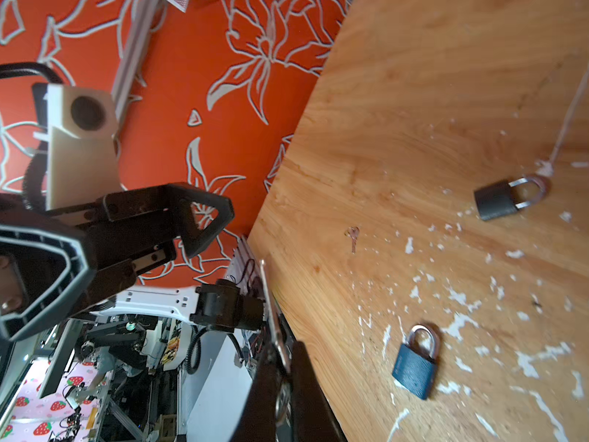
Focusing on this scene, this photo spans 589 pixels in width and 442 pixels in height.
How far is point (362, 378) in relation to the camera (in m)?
0.32

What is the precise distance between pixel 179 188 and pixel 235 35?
591 mm

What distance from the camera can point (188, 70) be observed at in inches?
23.70

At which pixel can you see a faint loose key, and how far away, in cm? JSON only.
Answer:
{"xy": [352, 237], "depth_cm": 40.3}

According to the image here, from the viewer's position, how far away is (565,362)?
0.633ft

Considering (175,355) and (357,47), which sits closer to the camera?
(357,47)

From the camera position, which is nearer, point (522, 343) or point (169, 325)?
point (522, 343)

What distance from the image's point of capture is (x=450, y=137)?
1.044ft

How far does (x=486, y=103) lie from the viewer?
29.4 cm

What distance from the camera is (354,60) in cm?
55.6

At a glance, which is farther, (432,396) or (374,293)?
(374,293)

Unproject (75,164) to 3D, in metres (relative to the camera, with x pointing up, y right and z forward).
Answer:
(0.038, -0.155, 0.168)

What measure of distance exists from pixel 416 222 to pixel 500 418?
0.18 m

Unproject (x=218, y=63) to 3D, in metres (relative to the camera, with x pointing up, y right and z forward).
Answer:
(0.381, -0.198, 0.622)

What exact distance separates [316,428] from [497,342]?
0.25 m

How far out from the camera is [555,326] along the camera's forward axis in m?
0.20

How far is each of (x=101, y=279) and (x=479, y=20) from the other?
0.50 metres

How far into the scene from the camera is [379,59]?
1.581 feet
